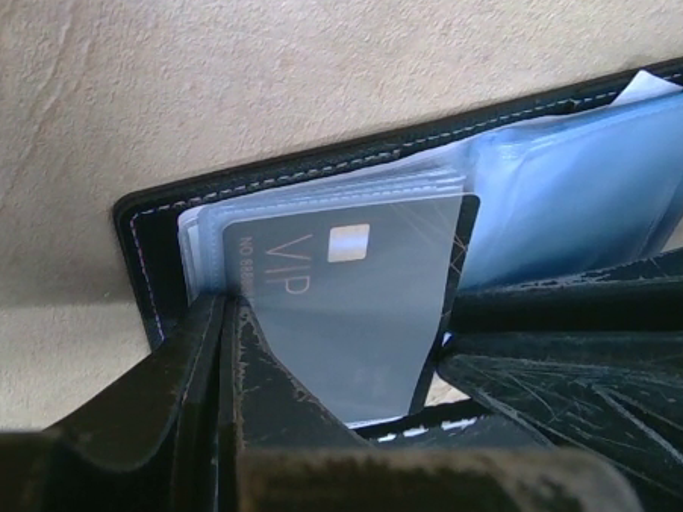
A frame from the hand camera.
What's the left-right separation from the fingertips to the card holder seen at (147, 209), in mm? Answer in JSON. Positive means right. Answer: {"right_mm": -13}
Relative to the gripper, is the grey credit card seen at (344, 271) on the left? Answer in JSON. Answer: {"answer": false}
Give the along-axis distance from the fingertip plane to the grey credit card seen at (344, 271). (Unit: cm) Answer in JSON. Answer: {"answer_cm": 0.5}
